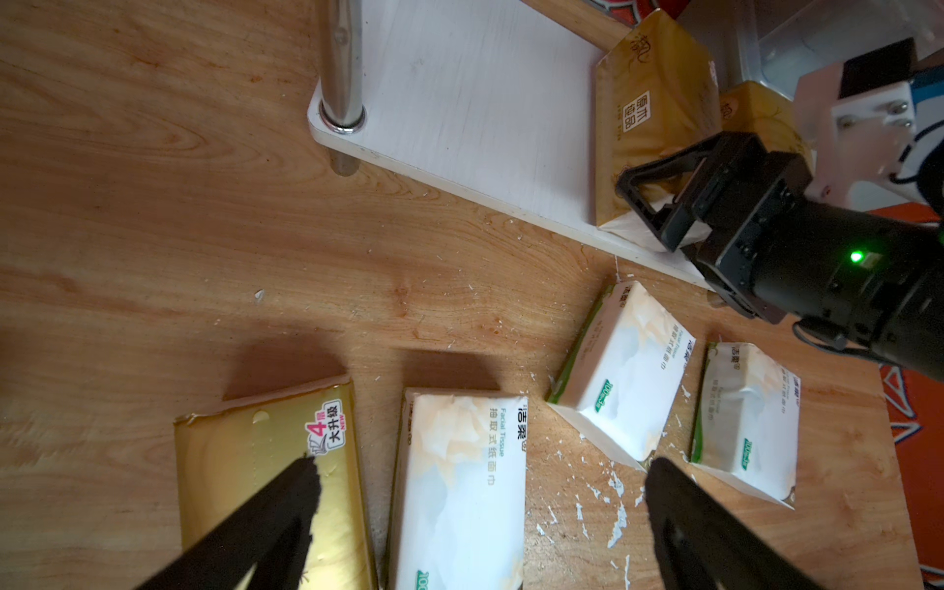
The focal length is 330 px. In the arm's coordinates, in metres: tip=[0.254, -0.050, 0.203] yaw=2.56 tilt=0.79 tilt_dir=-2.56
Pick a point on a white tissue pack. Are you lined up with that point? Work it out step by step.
White tissue pack: pixel (749, 410)
Where the gripper would land if lowered vertically: (389, 410)
Gap right in the picture ~ 0.348 m
Gap up in the picture ~ -0.008 m
Picture right, in the arm's axes = (cos(yaw), sin(yaw)) = (cos(2.56), sin(2.56)) = (-0.836, 0.549)
Picture up, in the arm's axes = (-sin(yaw), cos(yaw)) = (-0.549, -0.836)
Move = gap right * picture right + gap up * picture up = 0.348 * (-0.836, 0.549) + (-0.008) * (-0.549, -0.836) = (-0.287, 0.198) m
New position = tip + move = (0.254, -0.050) + (-0.287, 0.198) = (-0.033, 0.148) m
Distance to move = sqrt((-0.287)**2 + 0.198**2) = 0.349 m
Lined up (within 0.02 m)? 0.349 >= 0.02, so no
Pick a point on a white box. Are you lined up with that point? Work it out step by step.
White box: pixel (614, 390)
Where the gripper would land if lowered vertically: (389, 410)
Gap right in the picture ~ 0.177 m
Gap up in the picture ~ 0.013 m
Picture right, in the arm's axes = (cos(yaw), sin(yaw)) = (cos(2.56), sin(2.56)) = (-0.836, 0.549)
Picture up, in the arm's axes = (-sin(yaw), cos(yaw)) = (-0.549, -0.836)
Move = gap right * picture right + gap up * picture up = 0.177 * (-0.836, 0.549) + 0.013 * (-0.549, -0.836) = (-0.155, 0.086) m
New position = tip + move = (0.254, -0.050) + (-0.155, 0.086) = (0.099, 0.036) m
Distance to move = sqrt((-0.155)**2 + 0.086**2) = 0.177 m
Lined up (within 0.02 m)? 0.177 >= 0.02, so no
